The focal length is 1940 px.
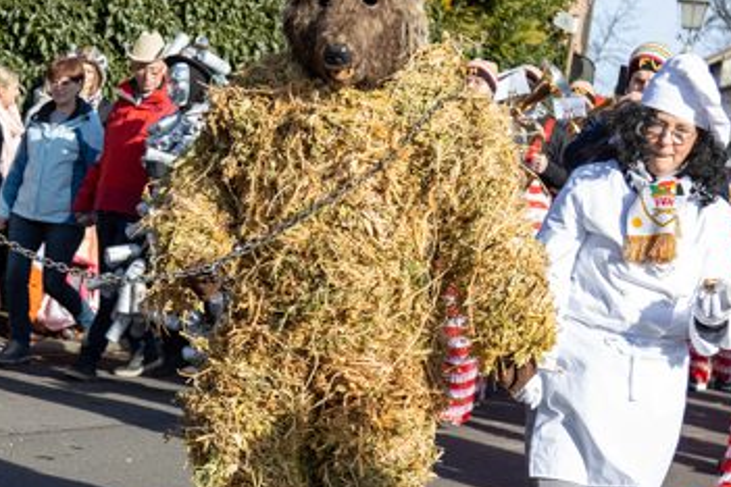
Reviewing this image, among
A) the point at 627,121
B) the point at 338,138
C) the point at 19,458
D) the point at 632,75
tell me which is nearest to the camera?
the point at 338,138

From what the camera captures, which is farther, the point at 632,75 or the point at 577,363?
the point at 632,75

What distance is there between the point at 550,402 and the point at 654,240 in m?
0.62

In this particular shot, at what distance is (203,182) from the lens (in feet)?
18.6

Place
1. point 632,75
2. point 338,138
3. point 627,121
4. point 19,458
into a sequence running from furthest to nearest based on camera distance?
point 632,75 > point 19,458 > point 627,121 > point 338,138

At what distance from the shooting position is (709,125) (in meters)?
6.43

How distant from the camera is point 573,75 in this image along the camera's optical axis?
35.0 meters

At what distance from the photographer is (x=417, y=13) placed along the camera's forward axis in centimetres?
575

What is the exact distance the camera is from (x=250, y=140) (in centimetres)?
562

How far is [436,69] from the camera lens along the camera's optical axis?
5768mm

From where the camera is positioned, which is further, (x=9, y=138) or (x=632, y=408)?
(x=9, y=138)

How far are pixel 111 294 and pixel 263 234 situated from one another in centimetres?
787

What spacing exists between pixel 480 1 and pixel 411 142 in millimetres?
21379

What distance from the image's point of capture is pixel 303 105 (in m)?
5.60

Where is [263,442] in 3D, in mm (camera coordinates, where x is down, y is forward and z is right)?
(564, 5485, -289)

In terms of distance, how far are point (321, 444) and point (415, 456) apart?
0.29 metres

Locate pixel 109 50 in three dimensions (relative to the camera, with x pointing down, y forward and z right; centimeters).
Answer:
(-186, 1873, -247)

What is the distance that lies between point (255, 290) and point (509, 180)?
82cm

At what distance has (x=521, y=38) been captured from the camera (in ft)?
88.7

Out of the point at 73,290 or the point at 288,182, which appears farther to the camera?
the point at 73,290

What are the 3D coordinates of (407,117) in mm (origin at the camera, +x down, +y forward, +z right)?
(-362, 5625, 119)

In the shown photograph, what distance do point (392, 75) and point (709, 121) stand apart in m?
1.28

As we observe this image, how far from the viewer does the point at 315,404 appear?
18.2 feet
